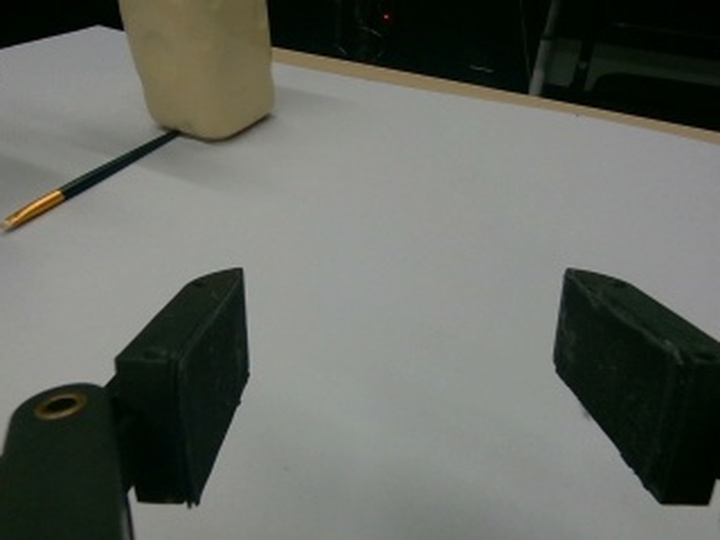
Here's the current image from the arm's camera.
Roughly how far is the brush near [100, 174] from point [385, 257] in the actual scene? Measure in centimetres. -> Approx. 20.9 centimetres
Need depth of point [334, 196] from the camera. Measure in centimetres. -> Approx. 31.8 centimetres
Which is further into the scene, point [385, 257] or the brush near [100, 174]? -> The brush near [100, 174]
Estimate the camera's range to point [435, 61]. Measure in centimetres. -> Approx. 189.4 centimetres
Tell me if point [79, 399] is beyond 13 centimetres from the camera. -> No
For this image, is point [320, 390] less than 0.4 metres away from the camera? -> Yes
